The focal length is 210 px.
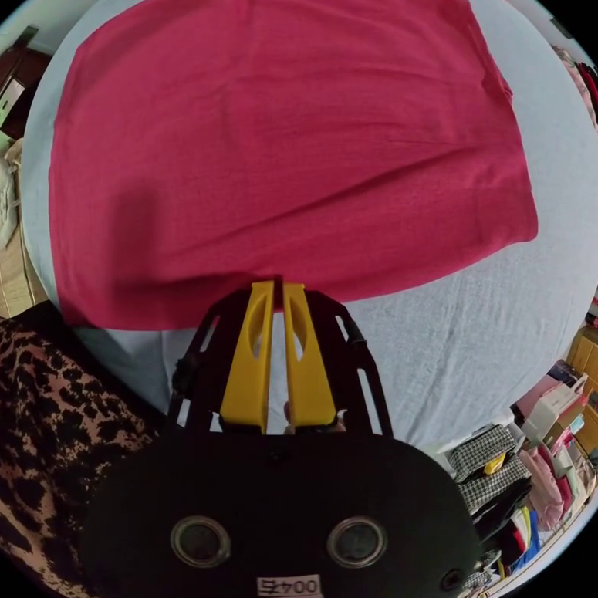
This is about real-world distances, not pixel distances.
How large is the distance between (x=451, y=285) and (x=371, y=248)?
0.449ft

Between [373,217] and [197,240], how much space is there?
0.211m

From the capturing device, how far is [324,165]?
211 mm

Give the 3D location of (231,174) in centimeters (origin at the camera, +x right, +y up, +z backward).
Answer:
(-7.5, 14.3, -21.3)

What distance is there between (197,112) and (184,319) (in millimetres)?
272

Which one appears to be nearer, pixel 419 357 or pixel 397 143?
pixel 397 143

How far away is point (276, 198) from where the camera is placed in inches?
8.79

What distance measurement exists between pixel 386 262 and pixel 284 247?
122 millimetres

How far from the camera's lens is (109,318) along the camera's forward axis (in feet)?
0.885

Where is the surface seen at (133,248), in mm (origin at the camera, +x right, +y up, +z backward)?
(-232, 72, -239)

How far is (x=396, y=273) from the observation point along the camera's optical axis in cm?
24.5

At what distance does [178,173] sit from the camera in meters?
0.209

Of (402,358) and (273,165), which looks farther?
(402,358)

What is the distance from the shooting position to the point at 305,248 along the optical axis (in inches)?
9.42

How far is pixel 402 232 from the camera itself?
22.9 centimetres

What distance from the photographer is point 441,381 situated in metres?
0.307

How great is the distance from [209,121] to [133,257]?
0.210 meters

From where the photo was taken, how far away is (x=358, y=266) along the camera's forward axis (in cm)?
24.4

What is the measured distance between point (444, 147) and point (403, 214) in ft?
0.367

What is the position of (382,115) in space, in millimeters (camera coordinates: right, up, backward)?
(102, 210, -184)

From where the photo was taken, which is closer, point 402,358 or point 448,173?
point 448,173
